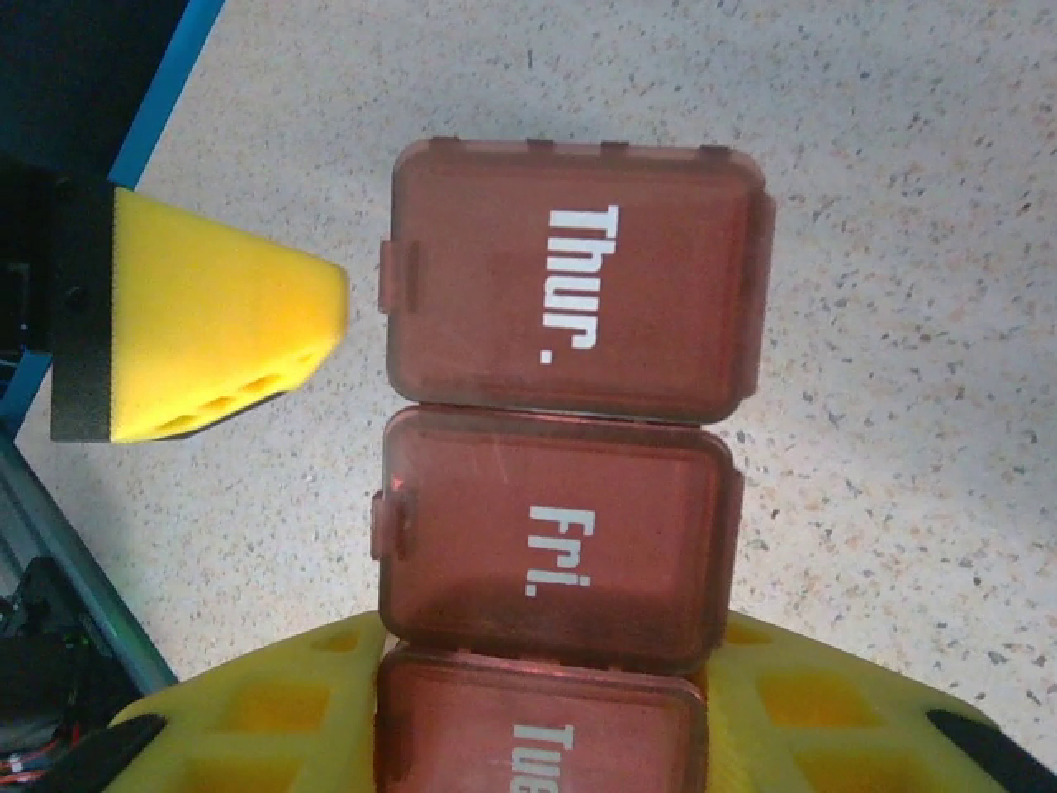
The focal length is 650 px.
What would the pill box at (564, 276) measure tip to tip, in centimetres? 4.0
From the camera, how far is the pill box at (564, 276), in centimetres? 6.7
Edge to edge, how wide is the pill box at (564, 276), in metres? 0.027
